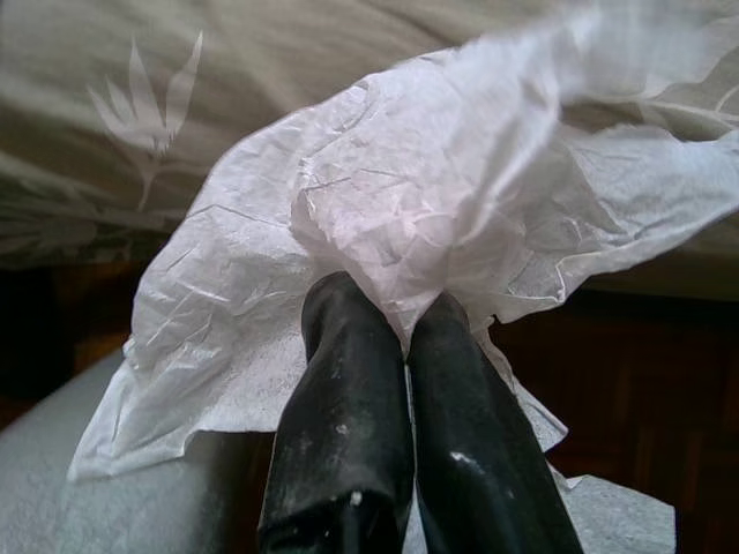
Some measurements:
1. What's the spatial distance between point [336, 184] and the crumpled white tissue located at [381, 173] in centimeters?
1.0 centimeters
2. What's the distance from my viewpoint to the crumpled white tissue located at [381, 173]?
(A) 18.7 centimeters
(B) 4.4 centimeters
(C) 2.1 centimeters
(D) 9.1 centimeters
(D)
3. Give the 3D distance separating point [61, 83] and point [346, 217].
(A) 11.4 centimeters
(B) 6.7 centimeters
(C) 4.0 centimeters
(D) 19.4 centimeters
(D)
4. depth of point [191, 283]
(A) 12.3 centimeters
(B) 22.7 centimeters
(A)
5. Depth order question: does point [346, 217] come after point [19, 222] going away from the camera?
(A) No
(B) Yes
(A)
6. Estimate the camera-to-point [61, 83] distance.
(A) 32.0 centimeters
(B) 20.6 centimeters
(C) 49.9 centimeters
(B)
